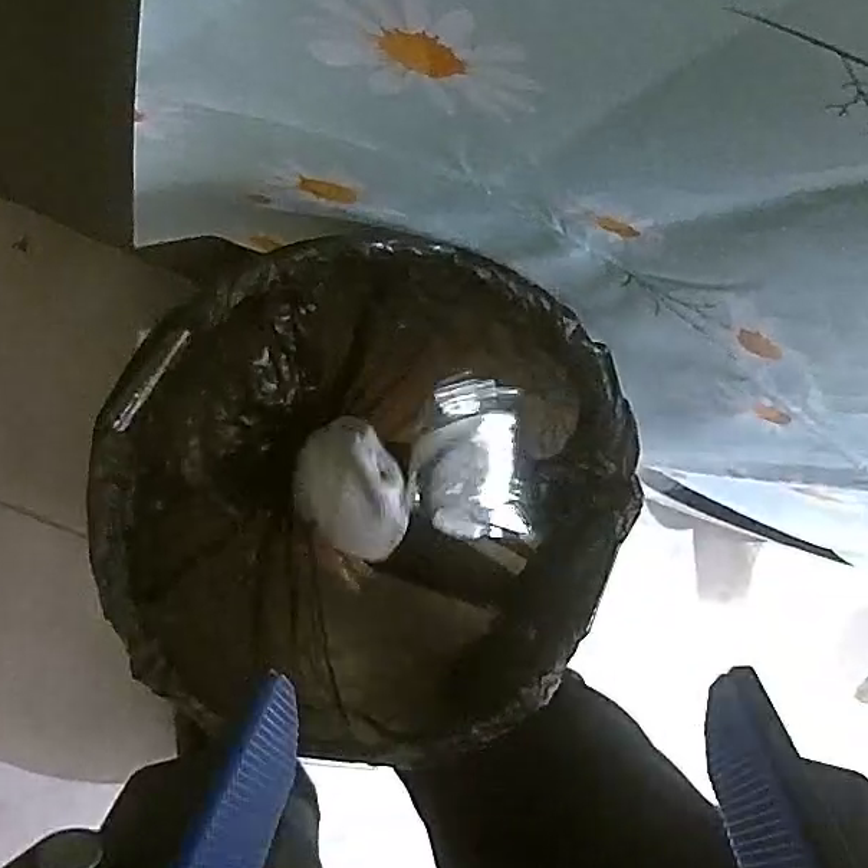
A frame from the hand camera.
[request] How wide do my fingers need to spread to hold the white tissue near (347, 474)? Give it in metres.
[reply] roughly 0.07m
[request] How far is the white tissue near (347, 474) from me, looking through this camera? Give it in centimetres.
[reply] roughly 46cm
